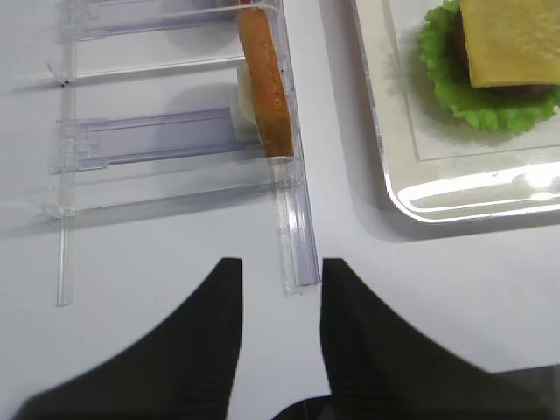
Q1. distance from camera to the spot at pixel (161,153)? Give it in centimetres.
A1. 32.7 centimetres

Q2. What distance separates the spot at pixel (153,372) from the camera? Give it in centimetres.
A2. 6.4 centimetres

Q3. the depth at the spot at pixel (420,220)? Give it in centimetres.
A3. 30.9 centimetres

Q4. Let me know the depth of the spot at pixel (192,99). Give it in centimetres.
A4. 33.9 centimetres

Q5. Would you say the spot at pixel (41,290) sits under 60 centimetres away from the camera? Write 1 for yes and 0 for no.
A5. 1

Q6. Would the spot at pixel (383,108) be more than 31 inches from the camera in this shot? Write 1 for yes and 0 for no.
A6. 0

